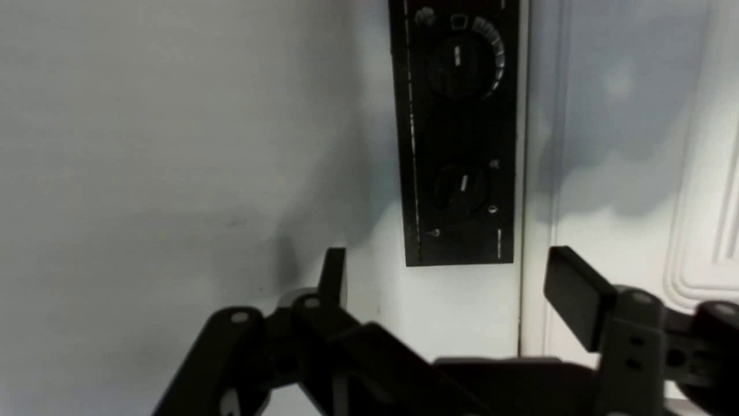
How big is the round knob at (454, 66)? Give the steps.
True span ≈ 2.7 cm
Endpoints: (427, 66), (494, 66)
Span in pixels = 494 - 427 = 67 px
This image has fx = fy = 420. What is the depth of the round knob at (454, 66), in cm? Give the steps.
Depth = focal length × true span / span in pixels = 420 × 2.7 / 67 = 16.9 cm
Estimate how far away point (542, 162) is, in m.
0.187
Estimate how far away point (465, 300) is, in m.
0.206
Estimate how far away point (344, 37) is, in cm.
16.2
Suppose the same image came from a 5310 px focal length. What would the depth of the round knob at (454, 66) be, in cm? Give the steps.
Depth = focal length × true span / span in pixels = 5310 × 2.7 / 67 = 214.0 cm
